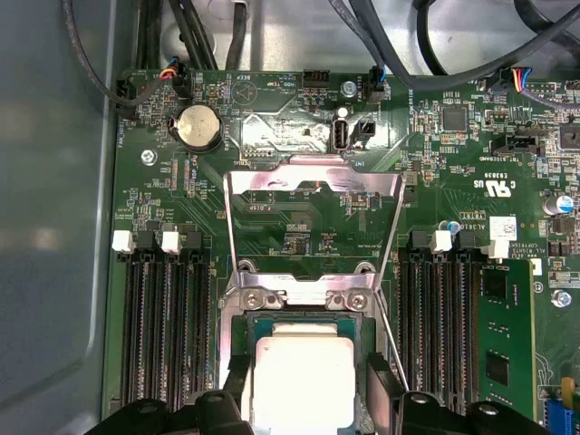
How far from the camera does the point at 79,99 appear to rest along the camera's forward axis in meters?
0.143

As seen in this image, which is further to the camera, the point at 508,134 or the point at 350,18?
the point at 508,134

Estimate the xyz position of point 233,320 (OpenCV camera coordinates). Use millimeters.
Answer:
(-25, 44, 161)

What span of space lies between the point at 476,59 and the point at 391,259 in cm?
11.9

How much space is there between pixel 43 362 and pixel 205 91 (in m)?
0.130

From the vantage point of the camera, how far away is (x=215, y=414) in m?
0.093

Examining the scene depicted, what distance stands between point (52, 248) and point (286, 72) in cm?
12.7

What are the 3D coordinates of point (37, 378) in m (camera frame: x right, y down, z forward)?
(-0.086, 0.054, 0.122)

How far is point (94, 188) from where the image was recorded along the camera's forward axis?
15.7cm

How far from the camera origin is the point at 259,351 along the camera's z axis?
153mm

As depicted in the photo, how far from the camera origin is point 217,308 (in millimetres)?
163

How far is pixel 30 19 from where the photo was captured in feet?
0.377

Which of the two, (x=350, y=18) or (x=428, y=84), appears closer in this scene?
(x=350, y=18)

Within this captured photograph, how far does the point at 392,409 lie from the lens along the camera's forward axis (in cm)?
10.7

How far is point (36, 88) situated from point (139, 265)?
0.260ft

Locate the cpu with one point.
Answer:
[304, 372]

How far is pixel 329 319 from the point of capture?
159 mm

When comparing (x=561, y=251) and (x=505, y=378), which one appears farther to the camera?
(x=561, y=251)
